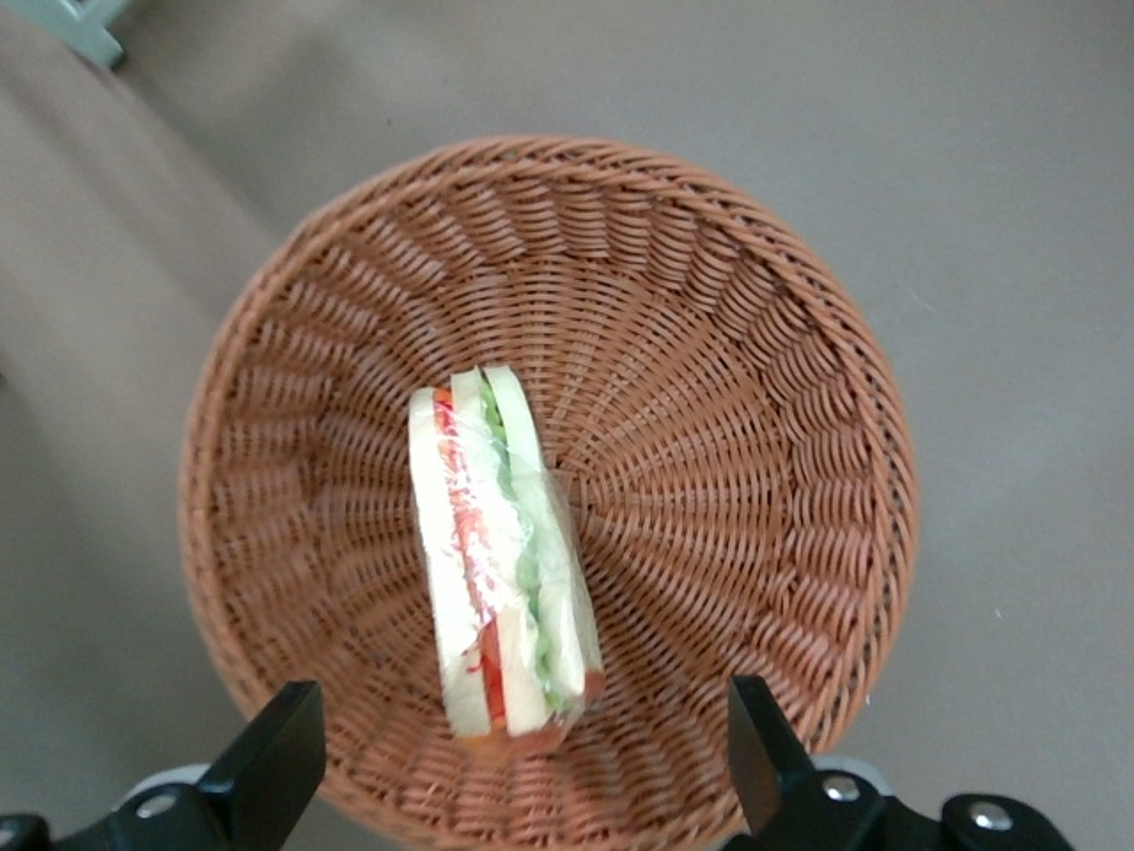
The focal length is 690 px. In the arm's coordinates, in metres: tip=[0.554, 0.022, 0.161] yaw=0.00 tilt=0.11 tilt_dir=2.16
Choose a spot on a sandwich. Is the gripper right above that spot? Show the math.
Sandwich: pixel (498, 554)
Spot straight below the gripper: (546, 582)
Offset right in the picture ≈ -0.017 m
Offset up in the picture ≈ 0.008 m
Picture right, in the arm's axes = (cos(yaw), sin(yaw)) = (cos(0.00), sin(0.00)) = (1.000, 0.000)
Picture up, in the arm's axes = (-sin(yaw), cos(yaw)) = (0.000, 1.000)
Move = offset right · picture right + offset up · picture up = -0.017 · (1.000, 0.000) + 0.008 · (0.000, 1.000) = (-0.017, 0.008) m
Target = tip + move = (0.554, 0.022) + (-0.017, 0.008) = (0.537, 0.030) m
Distance to move = √((-0.017)² + 0.008²) = 0.019 m
Lined up (within 0.02 m)? 0.019 < 0.02, so yes
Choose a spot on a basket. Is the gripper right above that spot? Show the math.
Basket: pixel (709, 355)
Spot straight below the gripper: (546, 582)
Offset right in the picture ≈ 0.065 m
Offset up in the picture ≈ 0.078 m
Picture right, in the arm's axes = (cos(yaw), sin(yaw)) = (cos(0.00), sin(0.00)) = (1.000, 0.000)
Picture up, in the arm's axes = (-sin(yaw), cos(yaw)) = (0.000, 1.000)
Move = offset right · picture right + offset up · picture up = 0.065 · (1.000, 0.000) + 0.078 · (0.000, 1.000) = (0.065, 0.078) m
Target = tip + move = (0.554, 0.022) + (0.065, 0.078) = (0.619, 0.100) m
Distance to move = √(0.065² + 0.078²) = 0.102 m
Lined up (within 0.02 m)? 0.102 ≥ 0.02, so no
